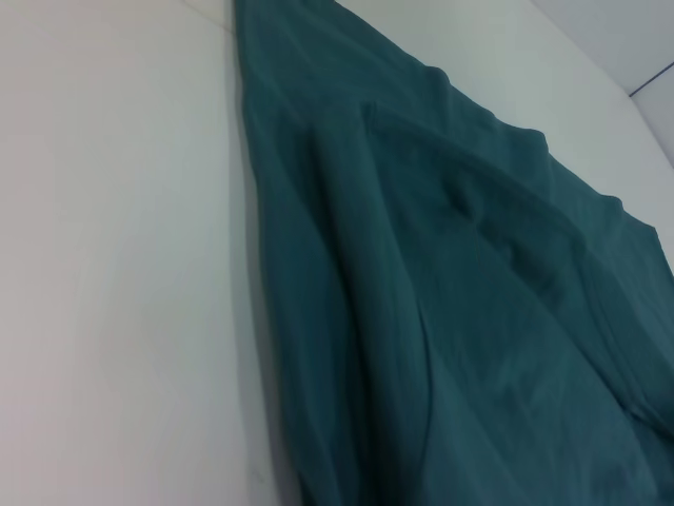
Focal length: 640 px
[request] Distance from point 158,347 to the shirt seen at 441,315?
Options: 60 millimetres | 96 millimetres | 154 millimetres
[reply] 154 millimetres
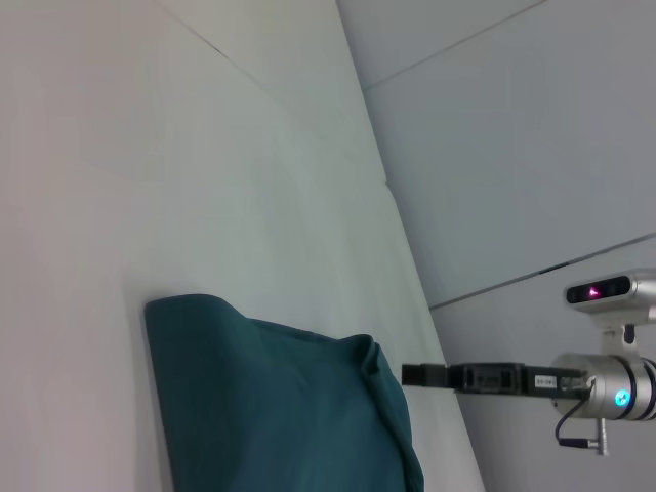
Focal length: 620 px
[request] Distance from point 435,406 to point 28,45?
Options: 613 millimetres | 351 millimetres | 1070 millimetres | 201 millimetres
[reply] 613 millimetres
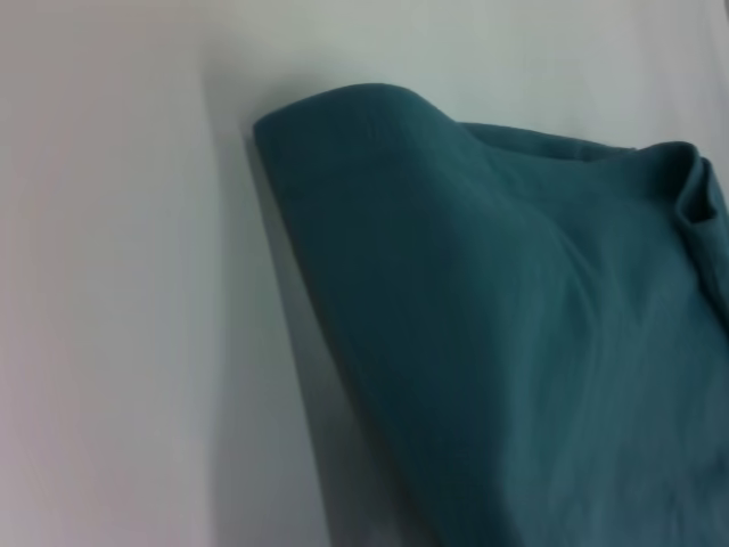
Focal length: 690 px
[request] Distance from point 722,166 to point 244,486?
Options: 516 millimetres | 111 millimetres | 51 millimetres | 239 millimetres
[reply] 516 millimetres
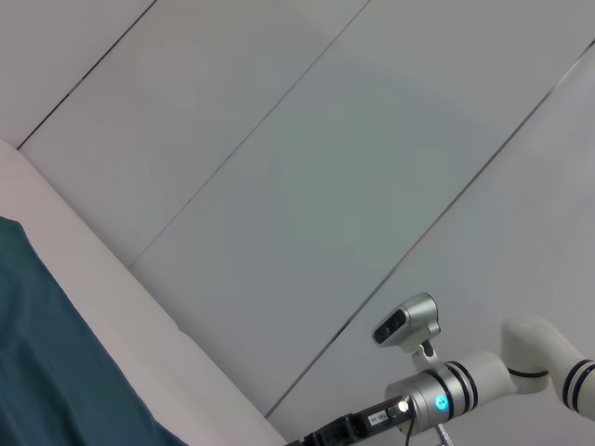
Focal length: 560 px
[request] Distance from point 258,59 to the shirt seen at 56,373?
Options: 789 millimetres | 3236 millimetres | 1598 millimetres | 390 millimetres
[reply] 789 millimetres
